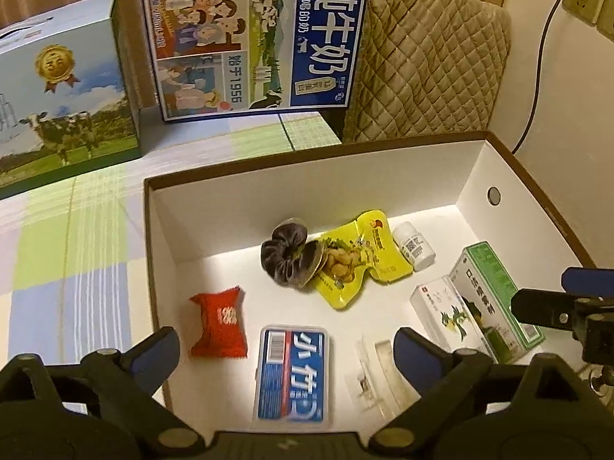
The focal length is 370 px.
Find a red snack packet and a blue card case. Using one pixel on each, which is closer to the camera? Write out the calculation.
Red snack packet: pixel (217, 321), depth ≈ 30.3 cm
Blue card case: pixel (292, 379), depth ≈ 26.7 cm
Depths: 26.7 < 30.3
Closer to the camera: blue card case
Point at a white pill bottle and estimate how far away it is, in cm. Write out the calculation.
Location: (416, 245)
Opposite edges: (399, 224), (428, 266)
Size in pixels = √((428 - 399)² + (266 - 224)²) = 51 px
Actual size ≈ 5.3 cm
Distance from the camera = focal length × actual size / size in pixels = 370 × 5.3 / 51 = 38.5 cm
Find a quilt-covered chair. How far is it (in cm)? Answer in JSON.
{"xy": [431, 61], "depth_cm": 57.2}
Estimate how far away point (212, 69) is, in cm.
44.4
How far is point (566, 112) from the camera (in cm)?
54.5
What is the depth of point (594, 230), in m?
0.556
